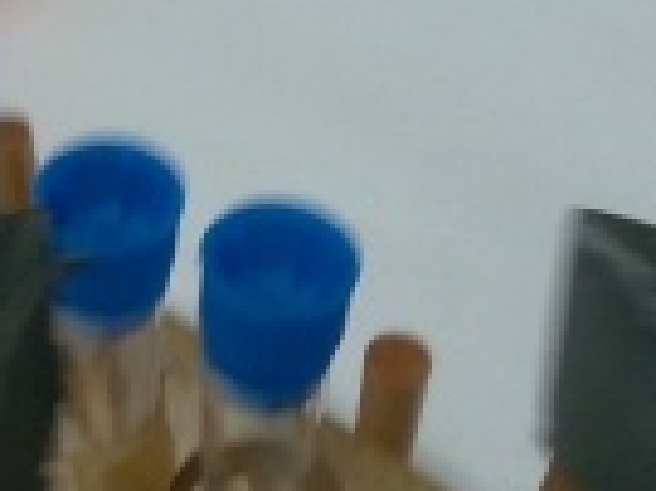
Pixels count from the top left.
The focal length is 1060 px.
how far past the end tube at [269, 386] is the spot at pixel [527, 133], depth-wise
roughly 0.203 metres
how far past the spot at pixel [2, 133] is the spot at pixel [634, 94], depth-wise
roughly 0.130 metres
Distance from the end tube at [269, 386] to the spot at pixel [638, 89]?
roughly 0.247 metres
